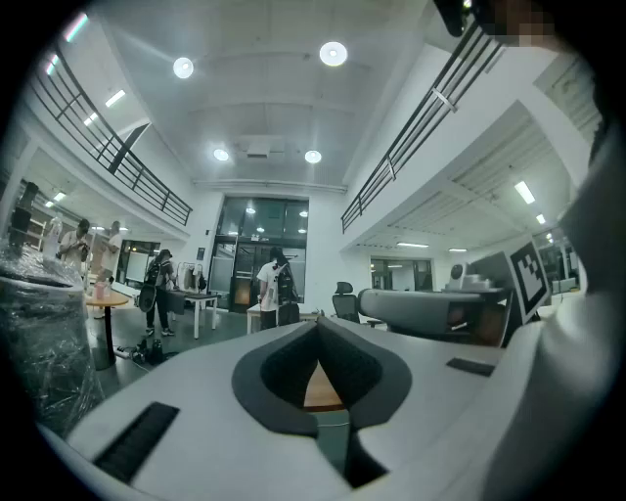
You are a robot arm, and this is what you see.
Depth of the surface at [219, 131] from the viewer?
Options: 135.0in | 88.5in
135.0in
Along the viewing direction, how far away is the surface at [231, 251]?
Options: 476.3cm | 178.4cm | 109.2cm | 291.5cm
476.3cm
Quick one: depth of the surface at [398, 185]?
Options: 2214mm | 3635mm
2214mm
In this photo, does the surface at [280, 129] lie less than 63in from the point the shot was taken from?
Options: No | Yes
No
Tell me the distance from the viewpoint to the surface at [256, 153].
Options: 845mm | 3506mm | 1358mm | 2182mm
3506mm
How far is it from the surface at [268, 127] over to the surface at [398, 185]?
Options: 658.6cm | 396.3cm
396.3cm
